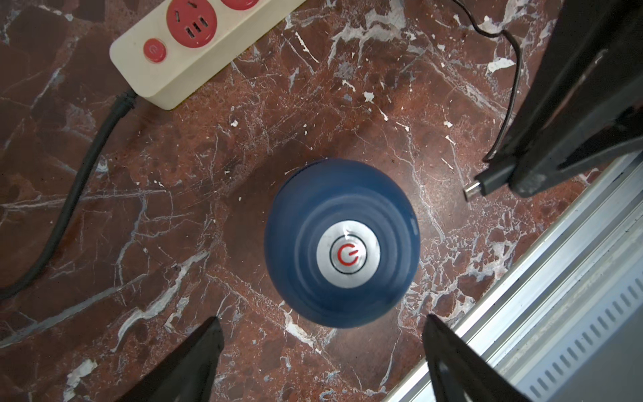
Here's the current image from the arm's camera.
**Question:** With 10 cm more along my pointing direction, would I still be short of the power strip? (yes/no)
**Answer:** Yes.

**Question:** How far do I need to slide sideways to line up with the power strip, in cm?
**Answer:** left: 9.8

**Question:** How much up-down offset separates the power strip from the TCP's approach line in the tool frame, in cm?
**Answer:** up: 11.5

